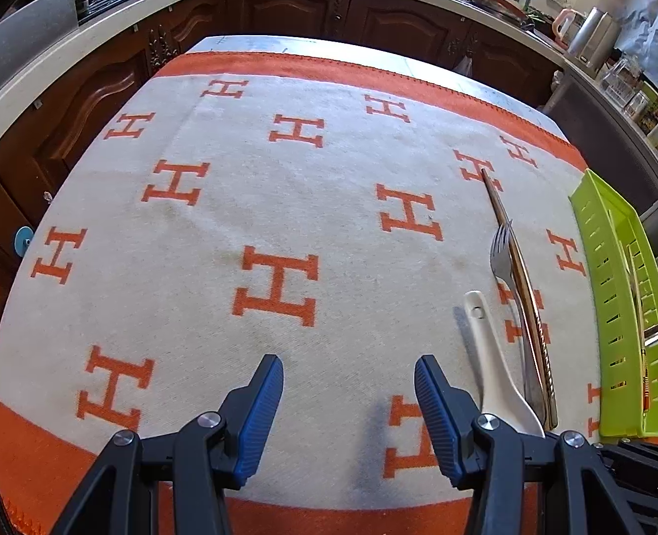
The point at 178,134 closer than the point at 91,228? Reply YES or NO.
NO.
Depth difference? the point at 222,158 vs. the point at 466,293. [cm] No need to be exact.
About 3 centimetres.
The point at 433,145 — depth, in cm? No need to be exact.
About 27 centimetres.
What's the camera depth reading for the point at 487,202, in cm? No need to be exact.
About 24 centimetres.
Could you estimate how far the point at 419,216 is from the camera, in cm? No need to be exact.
About 21 centimetres.
